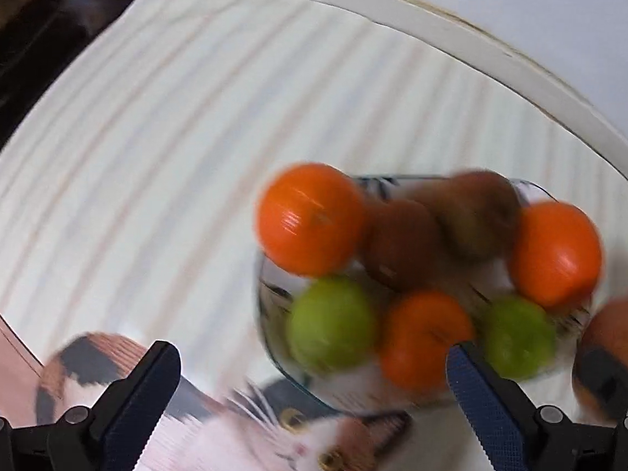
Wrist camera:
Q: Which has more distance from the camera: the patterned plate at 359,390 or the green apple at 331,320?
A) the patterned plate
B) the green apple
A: A
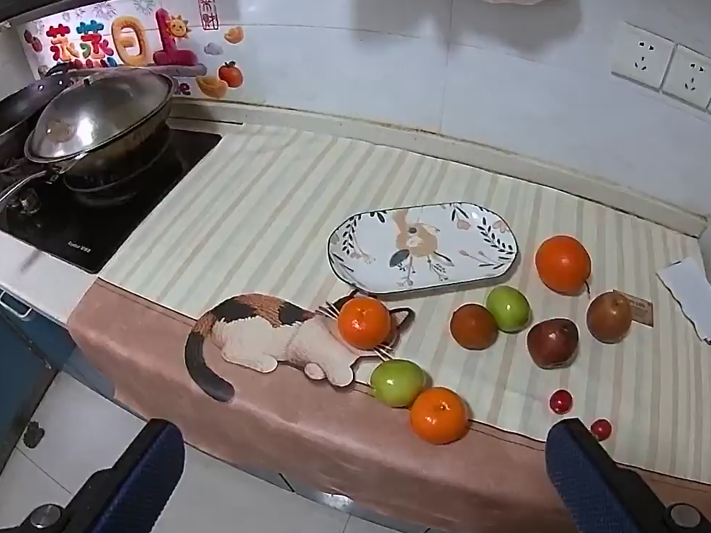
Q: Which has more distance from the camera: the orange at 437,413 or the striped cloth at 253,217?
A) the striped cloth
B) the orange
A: A
